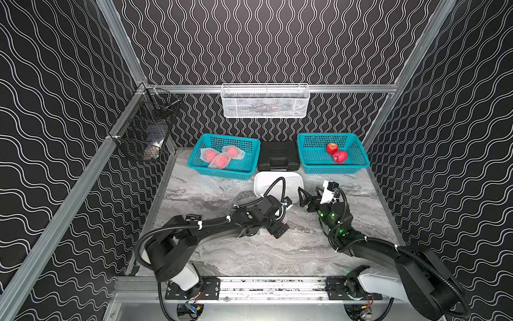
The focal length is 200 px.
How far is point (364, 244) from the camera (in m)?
0.585
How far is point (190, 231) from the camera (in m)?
0.470
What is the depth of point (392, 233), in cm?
90.6
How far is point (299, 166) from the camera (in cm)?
109.8
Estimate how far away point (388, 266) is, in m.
0.512
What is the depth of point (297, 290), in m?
0.768
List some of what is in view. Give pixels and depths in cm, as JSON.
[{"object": "black plastic tool case", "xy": [274, 156], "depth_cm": 111.4}, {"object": "metal base rail", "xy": [334, 294], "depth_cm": 74.5}, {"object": "netted apple", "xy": [207, 153], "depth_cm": 109.9}]
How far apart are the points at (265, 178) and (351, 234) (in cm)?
48.8
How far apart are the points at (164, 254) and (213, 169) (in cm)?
63.9
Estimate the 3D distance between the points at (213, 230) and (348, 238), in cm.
43.2
